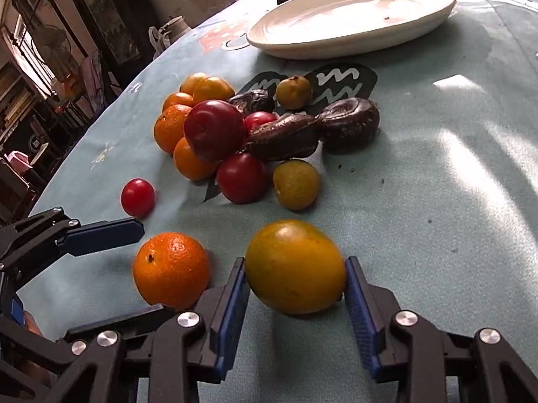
Query: check: width of the yellow fruit near x=296, y=272 < 20 mm?
Result: No.
Query: how far the yellow fruit near x=296, y=272 from the white plate near x=363, y=16
(in millimeters) Tell me briefly.
Result: Estimated: 329 mm.
